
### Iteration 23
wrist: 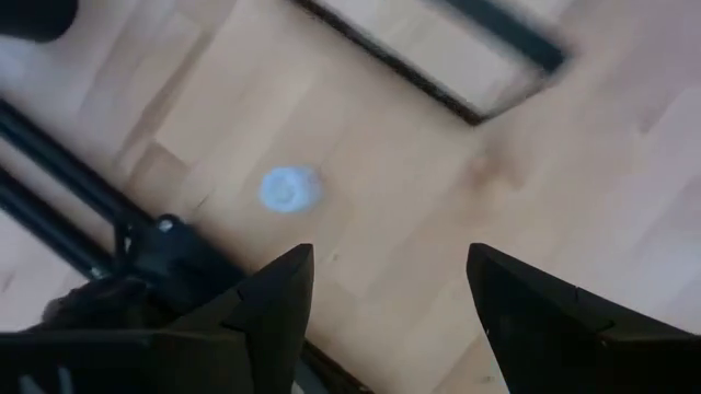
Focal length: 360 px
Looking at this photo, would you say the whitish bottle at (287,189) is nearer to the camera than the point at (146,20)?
Yep.
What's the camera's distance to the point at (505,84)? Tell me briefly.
Depth: 9.3 in.

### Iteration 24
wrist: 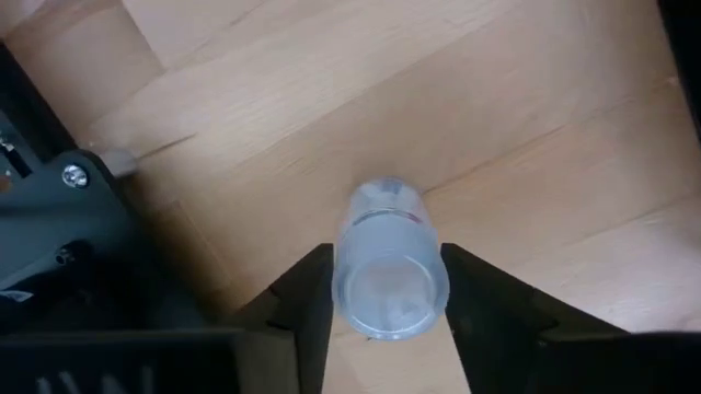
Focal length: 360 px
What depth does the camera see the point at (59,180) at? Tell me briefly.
Depth: 5.6 in.
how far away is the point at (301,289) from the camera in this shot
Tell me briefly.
2.9 in.
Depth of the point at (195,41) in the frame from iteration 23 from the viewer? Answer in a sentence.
The camera is 12.3 in from the point at (195,41) in the frame from iteration 23.

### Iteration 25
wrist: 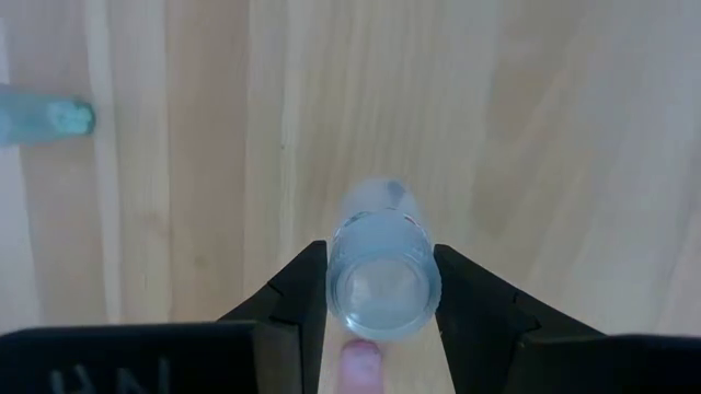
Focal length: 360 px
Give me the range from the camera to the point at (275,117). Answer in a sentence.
The camera is 6.5 in from the point at (275,117).
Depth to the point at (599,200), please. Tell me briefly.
Looks like 6.6 in.
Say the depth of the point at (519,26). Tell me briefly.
Roughly 5.9 in.

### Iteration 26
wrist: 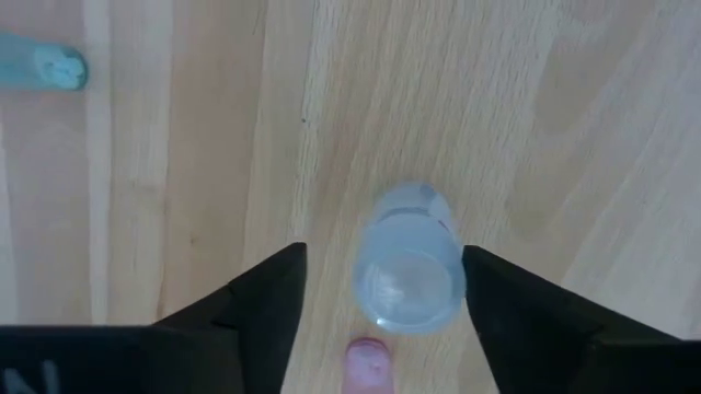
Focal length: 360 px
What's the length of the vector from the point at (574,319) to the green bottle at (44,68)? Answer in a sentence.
I get 9.3 in.
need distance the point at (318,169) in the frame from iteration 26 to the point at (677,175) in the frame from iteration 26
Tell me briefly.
About 6.0 in apart.
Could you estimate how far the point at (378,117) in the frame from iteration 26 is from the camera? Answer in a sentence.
That's 5.7 in.
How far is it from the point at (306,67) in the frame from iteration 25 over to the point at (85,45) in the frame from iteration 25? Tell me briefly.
~5.6 in
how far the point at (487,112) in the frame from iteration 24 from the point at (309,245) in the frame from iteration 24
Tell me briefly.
Just about 3.8 in.
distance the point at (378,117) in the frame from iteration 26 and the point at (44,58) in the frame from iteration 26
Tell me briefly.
approx 6.5 in
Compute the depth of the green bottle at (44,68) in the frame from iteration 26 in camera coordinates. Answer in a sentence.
The green bottle at (44,68) in the frame from iteration 26 sits about 6.8 in away.
